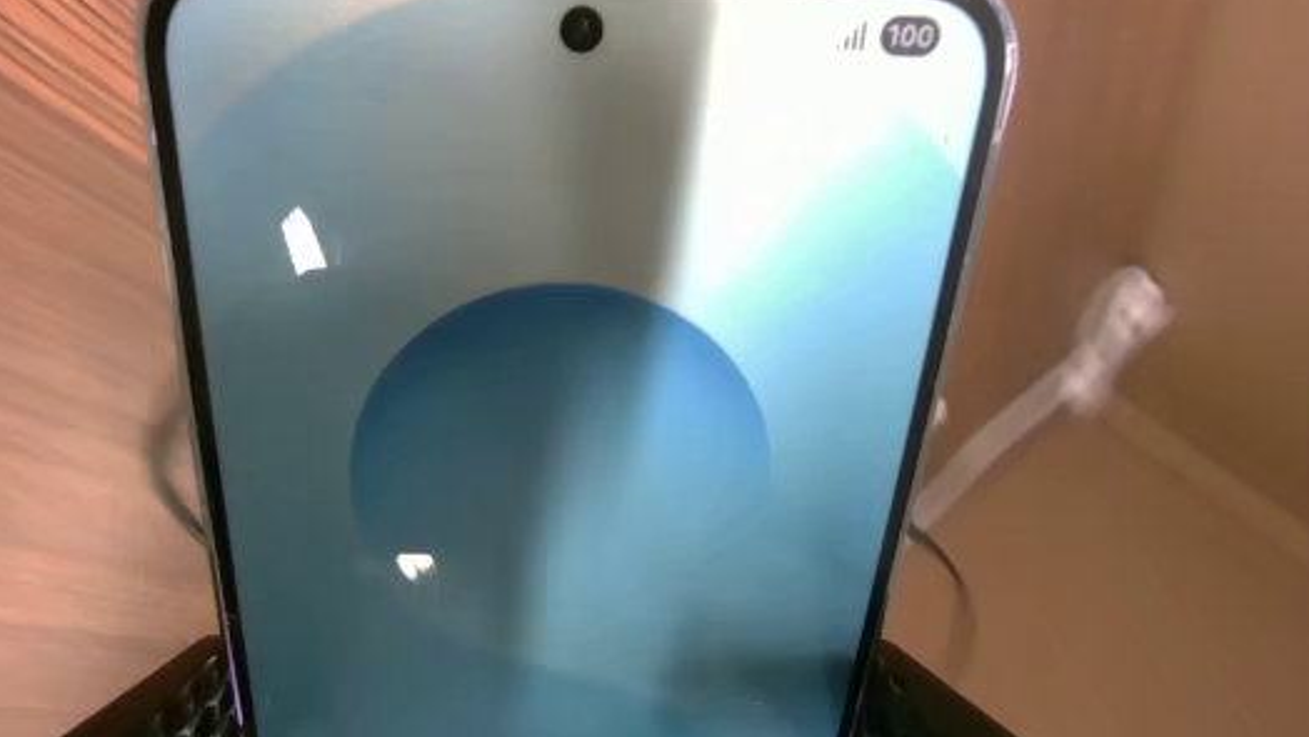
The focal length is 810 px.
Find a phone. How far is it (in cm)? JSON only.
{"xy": [573, 186], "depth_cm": 6.8}
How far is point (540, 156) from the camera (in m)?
0.068
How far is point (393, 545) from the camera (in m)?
0.081
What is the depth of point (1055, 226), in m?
0.505
